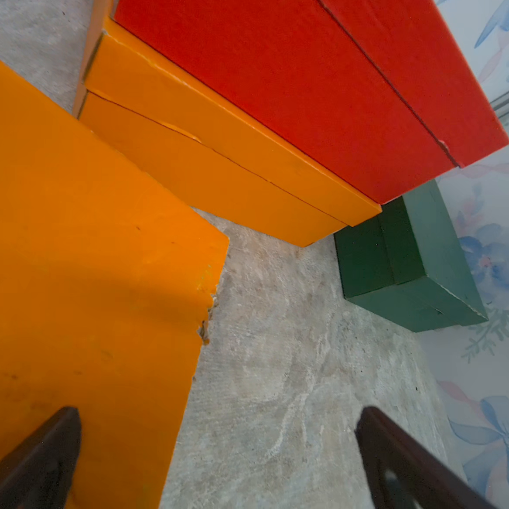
**Question:** In camera-relative terms, what left/right, up/down and forward/back movement carries the green shoebox at (405, 273) to the position of the orange shoebox at (190, 139)?
**Answer:** left 27.6 cm, up 11.4 cm and back 15.7 cm

**Question:** left or right: gripper position relative to the orange box at (13, 281) in the image?
**Answer:** right

**Question:** Considering only the vertical axis of the image, is the orange shoebox at (190, 139) down or up from the orange box at (13, 281)?
**Answer:** up

**Question:** If the green shoebox at (405, 273) were pushed to the orange box at (13, 281), would it move closer to the viewer or farther from the viewer?
**Answer:** closer

